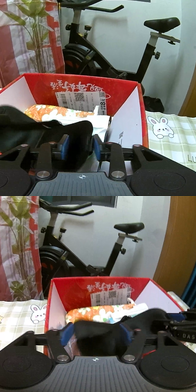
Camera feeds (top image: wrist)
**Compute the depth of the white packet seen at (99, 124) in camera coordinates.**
0.235 metres.

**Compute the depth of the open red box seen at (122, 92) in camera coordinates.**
0.279 metres.

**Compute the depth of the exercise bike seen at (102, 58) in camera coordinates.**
0.926 metres.

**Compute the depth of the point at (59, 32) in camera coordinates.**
0.815 metres.

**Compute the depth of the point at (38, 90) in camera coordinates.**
0.325 metres.

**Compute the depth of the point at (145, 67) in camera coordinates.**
0.805 metres.

